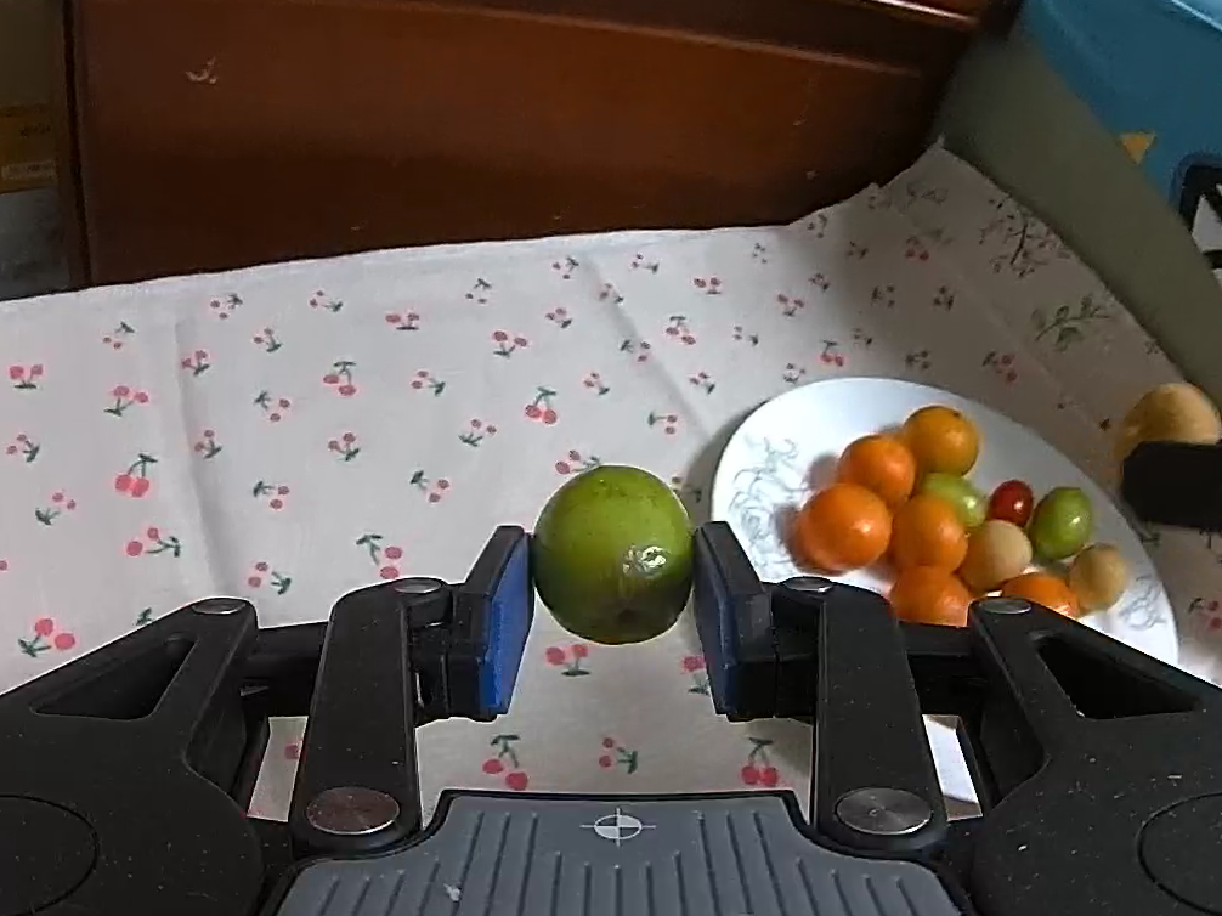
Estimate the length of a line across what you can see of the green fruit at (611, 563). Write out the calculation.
Actual size ≈ 3.0 cm
Edges: (611, 467), (611, 643)
Size in pixels = 643 - 467 = 176 px
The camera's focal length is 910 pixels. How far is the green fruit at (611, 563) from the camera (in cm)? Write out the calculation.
Depth = focal length · actual size / size in pixels = 910 · 3.0 / 176 = 15.5 cm
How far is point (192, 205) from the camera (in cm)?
39.4
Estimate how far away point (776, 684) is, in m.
0.102
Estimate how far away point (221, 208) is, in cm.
40.1
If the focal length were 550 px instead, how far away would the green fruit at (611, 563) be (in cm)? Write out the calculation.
Depth = focal length · actual size / size in pixels = 550 · 3.0 / 176 = 9.4 cm
